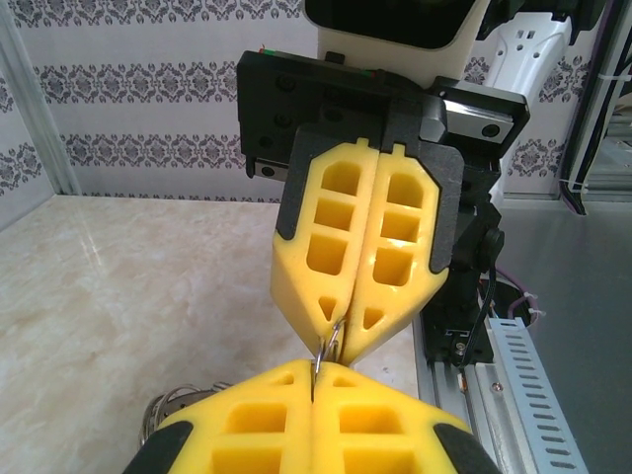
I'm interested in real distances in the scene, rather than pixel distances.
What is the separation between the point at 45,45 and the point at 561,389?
954 mm

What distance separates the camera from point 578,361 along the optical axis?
1.326 ft

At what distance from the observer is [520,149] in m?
0.673

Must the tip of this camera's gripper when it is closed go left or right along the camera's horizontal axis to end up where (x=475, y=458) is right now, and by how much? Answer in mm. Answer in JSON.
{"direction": "right", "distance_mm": 23}

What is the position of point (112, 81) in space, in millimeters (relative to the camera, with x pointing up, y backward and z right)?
(301, -730, -374)

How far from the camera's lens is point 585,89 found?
608 millimetres

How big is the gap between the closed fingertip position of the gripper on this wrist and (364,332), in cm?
1.9

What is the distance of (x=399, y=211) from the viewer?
0.112 m

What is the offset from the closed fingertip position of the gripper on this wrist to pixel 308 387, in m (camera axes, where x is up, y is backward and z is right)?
(0.005, 0.016, -0.001)

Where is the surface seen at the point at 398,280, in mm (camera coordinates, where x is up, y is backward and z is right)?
(-12, -115, 26)

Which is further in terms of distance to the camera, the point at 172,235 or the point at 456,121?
the point at 172,235

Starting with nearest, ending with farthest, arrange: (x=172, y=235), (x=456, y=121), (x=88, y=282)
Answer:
1. (x=456, y=121)
2. (x=88, y=282)
3. (x=172, y=235)

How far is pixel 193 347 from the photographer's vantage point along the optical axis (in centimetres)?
44.3

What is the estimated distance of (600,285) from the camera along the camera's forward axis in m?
0.502

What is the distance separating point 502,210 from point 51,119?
2.941ft

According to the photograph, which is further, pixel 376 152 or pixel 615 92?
pixel 615 92

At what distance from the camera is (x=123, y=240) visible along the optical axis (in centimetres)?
64.2

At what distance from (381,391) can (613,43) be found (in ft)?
2.352

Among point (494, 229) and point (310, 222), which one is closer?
point (310, 222)

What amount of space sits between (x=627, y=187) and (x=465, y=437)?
2.850ft

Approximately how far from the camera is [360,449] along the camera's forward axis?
60mm

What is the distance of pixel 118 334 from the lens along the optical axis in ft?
1.523

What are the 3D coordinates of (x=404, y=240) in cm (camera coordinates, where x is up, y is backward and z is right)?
(0.0, -11.7, 2.9)

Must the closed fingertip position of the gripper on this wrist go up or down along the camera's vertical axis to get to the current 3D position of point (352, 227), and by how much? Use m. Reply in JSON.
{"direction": "up", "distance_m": 0.038}

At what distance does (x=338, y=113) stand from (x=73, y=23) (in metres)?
0.782

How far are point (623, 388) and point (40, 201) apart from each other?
3.249 feet

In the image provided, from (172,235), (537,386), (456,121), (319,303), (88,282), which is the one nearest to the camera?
(319,303)
